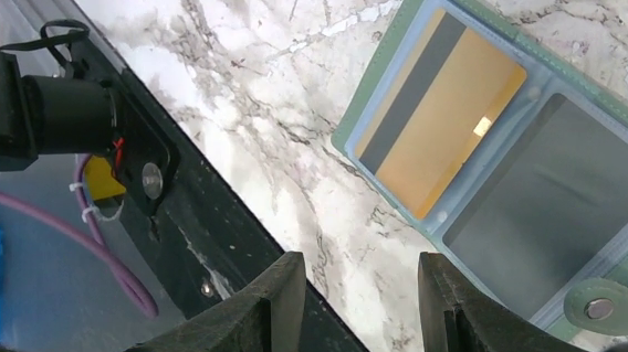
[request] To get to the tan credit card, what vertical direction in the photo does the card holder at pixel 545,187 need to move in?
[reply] Up
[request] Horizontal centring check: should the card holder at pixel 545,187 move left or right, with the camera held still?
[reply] Left
